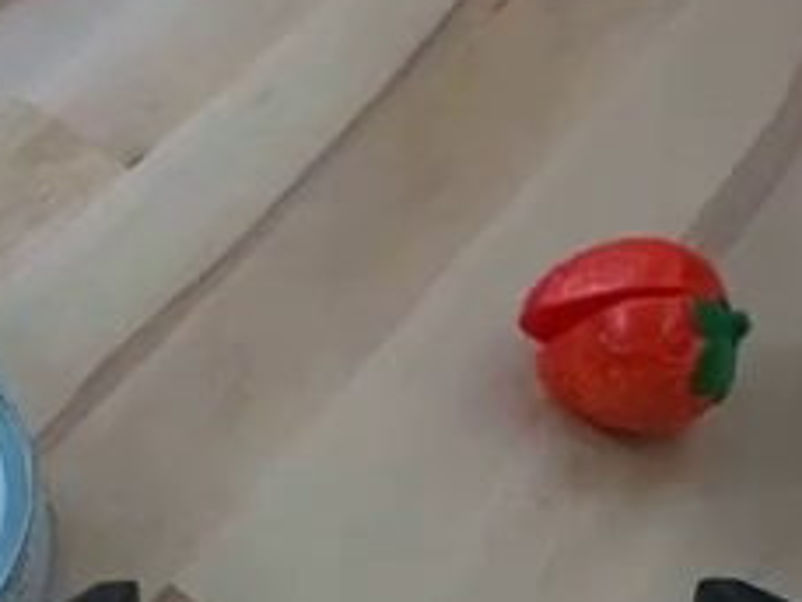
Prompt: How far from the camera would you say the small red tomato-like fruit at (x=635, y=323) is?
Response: about 25.2 cm

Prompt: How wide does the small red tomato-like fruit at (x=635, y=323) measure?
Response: about 4.5 cm

